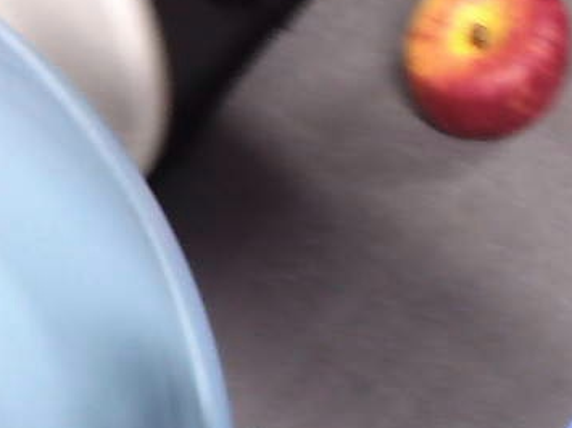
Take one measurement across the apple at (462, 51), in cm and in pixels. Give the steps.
Physical size ~ 7.1 cm
Endpoints: (405, 51), (567, 51)
Apparent size = 567 - 405 = 162 px
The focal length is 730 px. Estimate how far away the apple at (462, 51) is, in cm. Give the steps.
Distance = focal length * physical size / apparent size = 730 * 7.1 / 162 = 32.0 cm
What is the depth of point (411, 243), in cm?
36.6
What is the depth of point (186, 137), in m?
0.426
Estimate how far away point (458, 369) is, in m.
0.345
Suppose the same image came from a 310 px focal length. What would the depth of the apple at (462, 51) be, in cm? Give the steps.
Distance = focal length * physical size / apparent size = 310 * 7.1 / 162 = 13.6 cm
